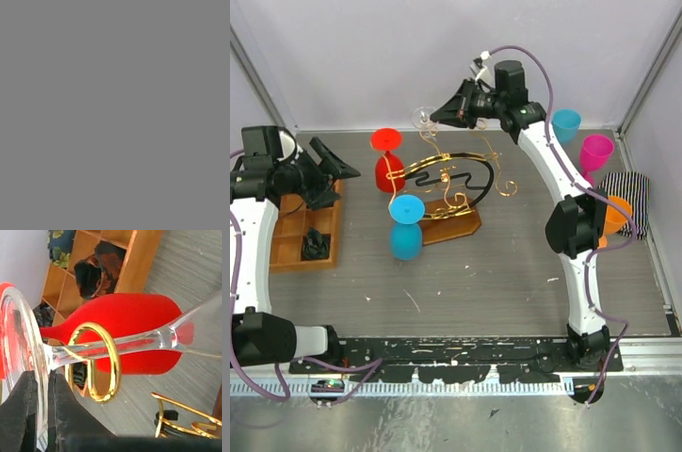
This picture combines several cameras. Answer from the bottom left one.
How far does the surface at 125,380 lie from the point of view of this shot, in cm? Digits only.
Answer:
59.0
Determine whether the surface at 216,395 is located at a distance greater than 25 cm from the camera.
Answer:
yes
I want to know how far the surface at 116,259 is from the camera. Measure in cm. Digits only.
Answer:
53.3
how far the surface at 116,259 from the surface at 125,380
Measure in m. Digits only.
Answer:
0.197
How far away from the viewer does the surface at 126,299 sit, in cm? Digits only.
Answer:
34.3
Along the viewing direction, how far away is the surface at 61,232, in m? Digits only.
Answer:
0.646
